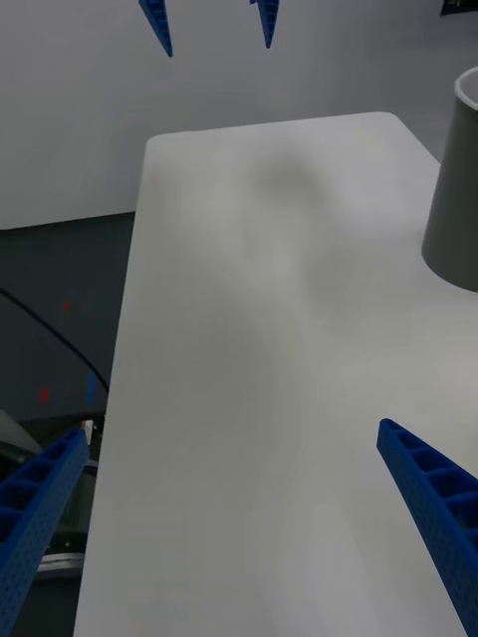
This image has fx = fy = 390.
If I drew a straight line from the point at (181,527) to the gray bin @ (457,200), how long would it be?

Roughly 484 mm.

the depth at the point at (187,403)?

Roughly 452 mm from the viewpoint.

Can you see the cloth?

No.

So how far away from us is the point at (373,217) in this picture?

Estimated at 672 mm.

